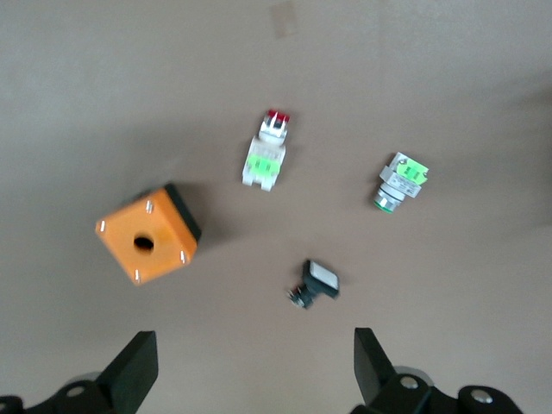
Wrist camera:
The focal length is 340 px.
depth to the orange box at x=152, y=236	34 centimeters
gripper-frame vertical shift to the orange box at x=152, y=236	up 2 centimeters
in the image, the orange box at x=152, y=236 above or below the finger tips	above
